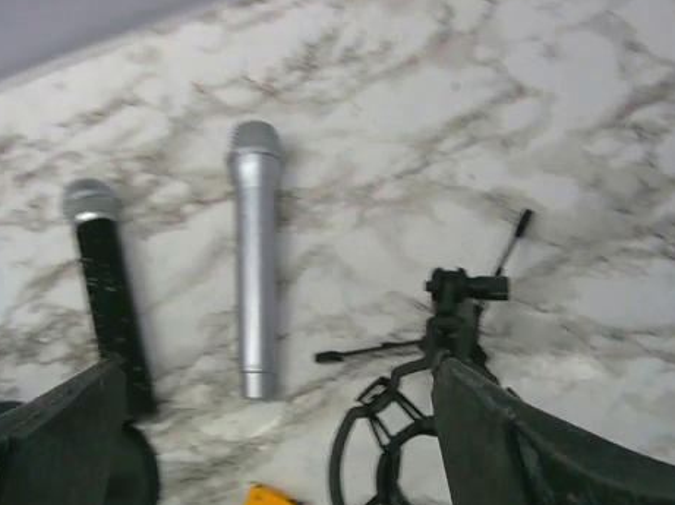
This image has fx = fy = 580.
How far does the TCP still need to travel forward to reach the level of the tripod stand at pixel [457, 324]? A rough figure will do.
92 mm

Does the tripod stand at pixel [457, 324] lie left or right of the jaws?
right

